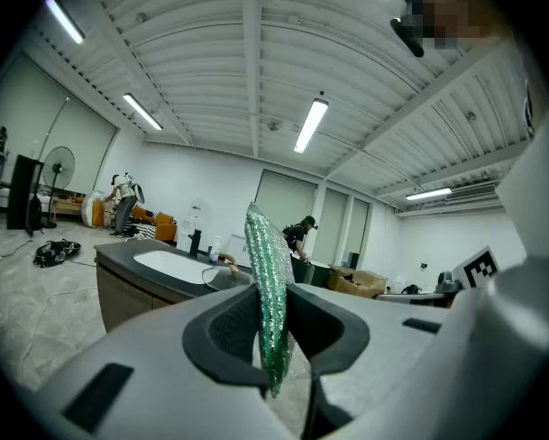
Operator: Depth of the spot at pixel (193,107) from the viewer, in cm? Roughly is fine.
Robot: 191 cm
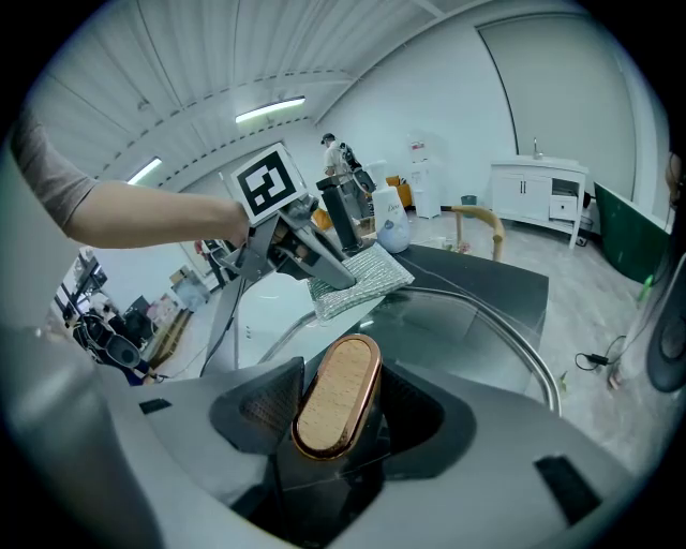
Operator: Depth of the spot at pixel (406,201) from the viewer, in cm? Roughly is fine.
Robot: 276 cm
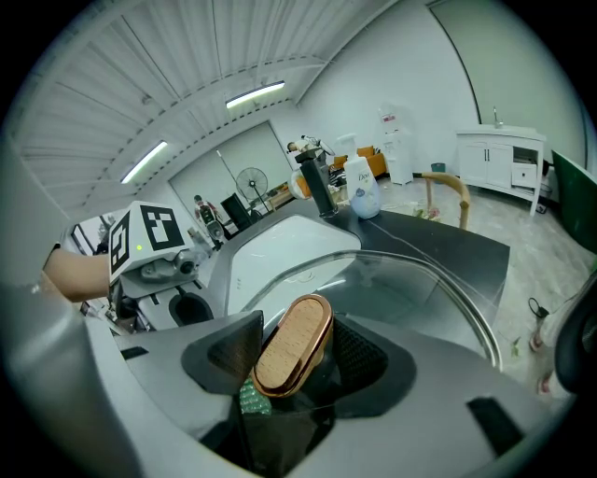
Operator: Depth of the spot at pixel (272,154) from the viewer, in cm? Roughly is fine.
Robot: 360 cm
